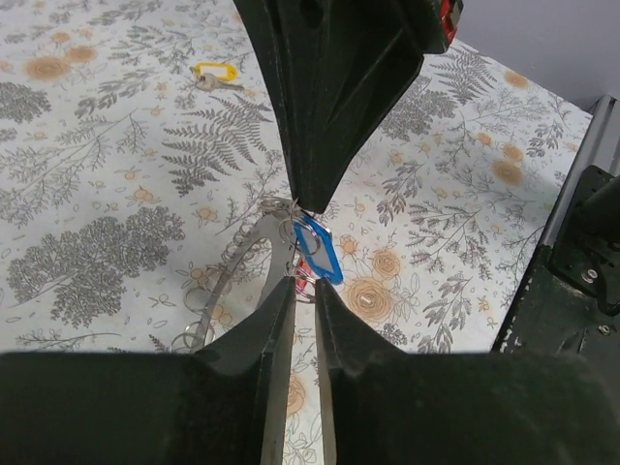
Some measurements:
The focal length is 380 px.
Prompt: Under 60 mm from the camera, the point at (350, 337)? (Y/N)
Response: N

Prompt: Under 200 mm from the camera, the point at (156, 83)? (Y/N)
Response: N

Prompt: Under 200 mm from the camera, the point at (307, 117)? (Y/N)
Response: Y

Prompt: Under 240 mm from the camera, the point at (429, 170)? (Y/N)
Response: N

Prompt: Under 90 mm from the camera, the point at (425, 41)? (Y/N)
Response: N

Prompt: Under 200 mm from the camera, the point at (283, 323)? (Y/N)
Response: Y

